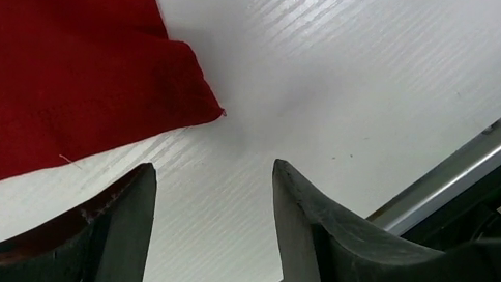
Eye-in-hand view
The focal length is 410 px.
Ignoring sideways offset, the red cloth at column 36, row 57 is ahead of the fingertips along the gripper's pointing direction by 3.5 cm.
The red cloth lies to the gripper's left.
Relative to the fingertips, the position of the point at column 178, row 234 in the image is lower.
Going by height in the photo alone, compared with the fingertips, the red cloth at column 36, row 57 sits higher.
